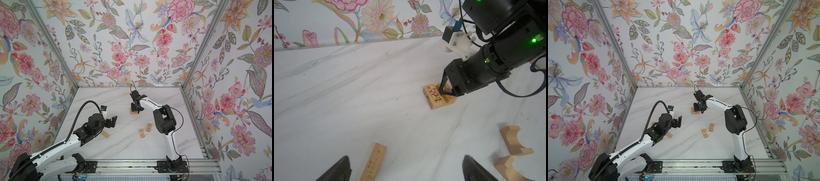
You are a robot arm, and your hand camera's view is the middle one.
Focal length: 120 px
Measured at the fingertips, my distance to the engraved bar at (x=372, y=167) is 160mm.
